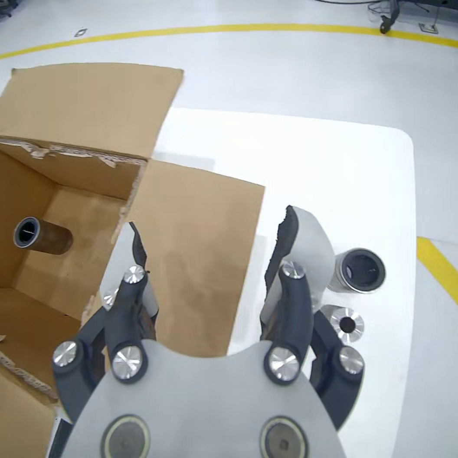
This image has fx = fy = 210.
Between the box and the brown cylinder, the one lying at greater depth is the brown cylinder.
Given the metal sleeve and the table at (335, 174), the farther one from the lens is the table.
The brown cylinder is approximately 2 inches in width.
